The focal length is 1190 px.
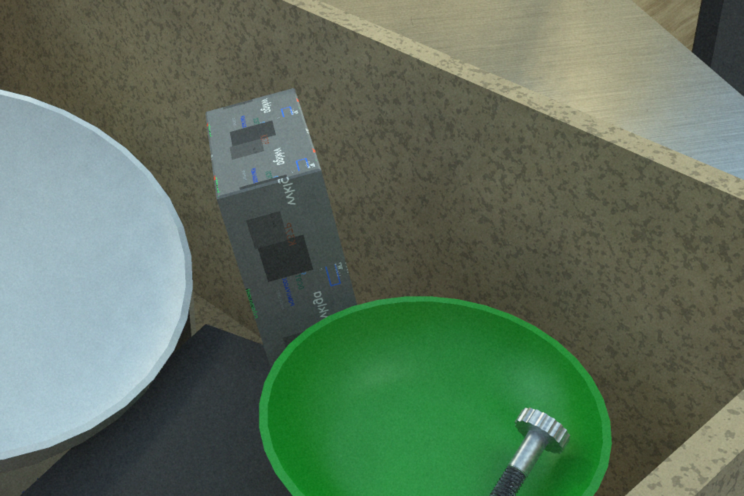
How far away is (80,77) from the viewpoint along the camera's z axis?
720mm

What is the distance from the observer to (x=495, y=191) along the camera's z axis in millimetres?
503

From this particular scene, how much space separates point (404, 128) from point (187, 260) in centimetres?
11.2

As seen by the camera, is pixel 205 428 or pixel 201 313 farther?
pixel 201 313

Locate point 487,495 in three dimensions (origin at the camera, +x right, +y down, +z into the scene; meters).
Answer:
(0.040, 0.086, 0.414)

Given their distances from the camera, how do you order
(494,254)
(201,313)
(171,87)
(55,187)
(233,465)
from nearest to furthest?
(233,465), (494,254), (55,187), (171,87), (201,313)

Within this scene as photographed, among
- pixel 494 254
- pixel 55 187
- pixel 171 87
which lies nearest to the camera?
pixel 494 254

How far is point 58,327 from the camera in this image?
1.748 ft

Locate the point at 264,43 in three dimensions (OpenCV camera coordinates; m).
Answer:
(-0.052, -0.099, 0.576)

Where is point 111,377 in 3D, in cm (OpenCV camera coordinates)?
(-11.1, 5.5, 50.6)

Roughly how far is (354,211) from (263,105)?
0.313 ft

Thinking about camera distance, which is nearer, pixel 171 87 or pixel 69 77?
pixel 171 87

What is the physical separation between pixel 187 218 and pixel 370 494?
32.1 cm

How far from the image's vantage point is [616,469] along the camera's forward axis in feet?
1.699

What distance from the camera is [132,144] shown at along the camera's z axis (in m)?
0.709

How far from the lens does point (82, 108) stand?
2.412 ft

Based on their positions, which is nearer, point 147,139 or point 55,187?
point 55,187

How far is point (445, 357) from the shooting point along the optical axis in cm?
45.7

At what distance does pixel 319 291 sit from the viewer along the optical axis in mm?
461

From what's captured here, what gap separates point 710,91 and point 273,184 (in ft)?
2.064

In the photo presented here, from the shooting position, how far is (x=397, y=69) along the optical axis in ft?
1.692

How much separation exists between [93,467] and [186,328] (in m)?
0.189
